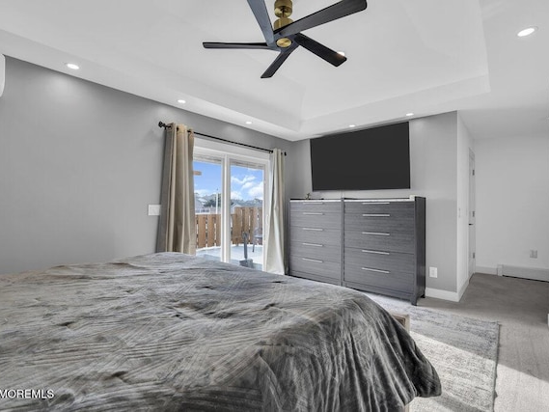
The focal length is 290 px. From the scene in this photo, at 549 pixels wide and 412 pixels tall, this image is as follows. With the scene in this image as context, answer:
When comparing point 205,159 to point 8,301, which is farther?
point 205,159

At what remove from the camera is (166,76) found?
2845 millimetres

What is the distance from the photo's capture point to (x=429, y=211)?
378 centimetres

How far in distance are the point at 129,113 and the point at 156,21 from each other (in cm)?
95

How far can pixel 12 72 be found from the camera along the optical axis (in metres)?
2.24

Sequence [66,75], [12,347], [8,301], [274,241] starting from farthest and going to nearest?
1. [274,241]
2. [66,75]
3. [8,301]
4. [12,347]

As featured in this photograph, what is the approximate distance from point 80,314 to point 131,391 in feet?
1.97

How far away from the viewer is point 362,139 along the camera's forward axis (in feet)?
14.0

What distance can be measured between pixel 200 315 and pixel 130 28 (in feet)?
8.11

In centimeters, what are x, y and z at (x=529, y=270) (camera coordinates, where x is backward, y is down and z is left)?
(-473, 102, -403)

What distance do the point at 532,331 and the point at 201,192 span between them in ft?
12.2

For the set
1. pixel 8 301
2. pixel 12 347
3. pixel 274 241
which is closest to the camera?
pixel 12 347

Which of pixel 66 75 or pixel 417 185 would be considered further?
pixel 417 185

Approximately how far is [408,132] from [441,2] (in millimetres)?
1898

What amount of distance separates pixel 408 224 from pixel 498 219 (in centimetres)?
273

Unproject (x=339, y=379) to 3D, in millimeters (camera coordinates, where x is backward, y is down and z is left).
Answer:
(-984, 582, -216)

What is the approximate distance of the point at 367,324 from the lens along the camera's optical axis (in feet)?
3.95

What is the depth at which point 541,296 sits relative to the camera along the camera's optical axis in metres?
3.82

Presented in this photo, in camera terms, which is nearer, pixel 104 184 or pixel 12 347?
pixel 12 347

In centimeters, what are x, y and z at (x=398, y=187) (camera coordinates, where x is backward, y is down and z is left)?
(-399, -25, -166)

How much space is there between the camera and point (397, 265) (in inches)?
140

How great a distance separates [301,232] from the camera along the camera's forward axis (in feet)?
14.8

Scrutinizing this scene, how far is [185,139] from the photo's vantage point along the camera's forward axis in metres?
3.31
